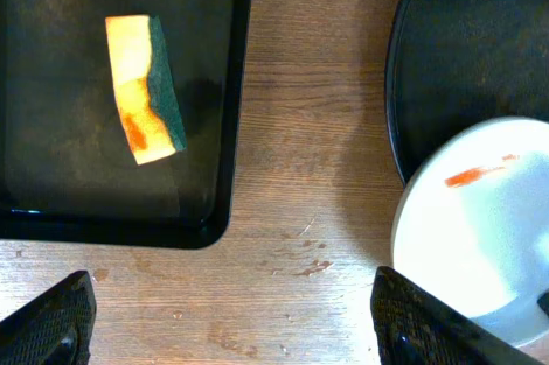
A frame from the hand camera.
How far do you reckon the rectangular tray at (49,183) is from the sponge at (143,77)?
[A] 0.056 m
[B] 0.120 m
[B] 0.120 m
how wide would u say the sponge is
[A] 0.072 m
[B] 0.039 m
[B] 0.039 m
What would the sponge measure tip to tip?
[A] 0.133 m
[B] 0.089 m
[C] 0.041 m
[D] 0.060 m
[B] 0.089 m
